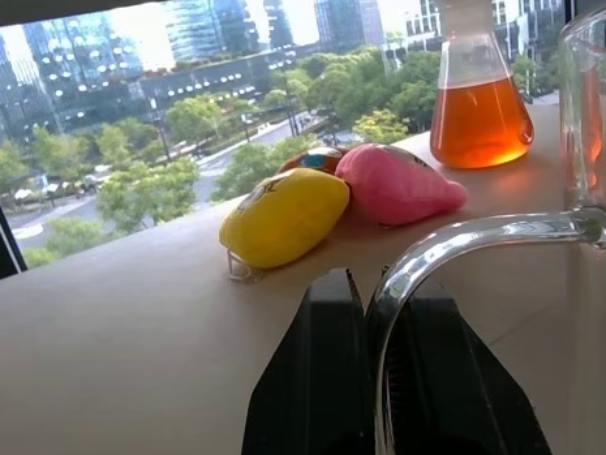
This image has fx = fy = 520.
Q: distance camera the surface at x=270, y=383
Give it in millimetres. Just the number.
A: 69
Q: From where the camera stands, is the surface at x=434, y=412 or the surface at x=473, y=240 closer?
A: surface at x=434, y=412
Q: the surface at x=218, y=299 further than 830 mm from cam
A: nope
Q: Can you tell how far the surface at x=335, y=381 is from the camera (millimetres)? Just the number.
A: 64
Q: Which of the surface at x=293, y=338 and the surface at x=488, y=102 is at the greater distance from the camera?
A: surface at x=488, y=102
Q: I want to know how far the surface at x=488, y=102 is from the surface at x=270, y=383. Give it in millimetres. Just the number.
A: 481
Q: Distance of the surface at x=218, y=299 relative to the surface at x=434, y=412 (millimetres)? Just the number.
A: 316
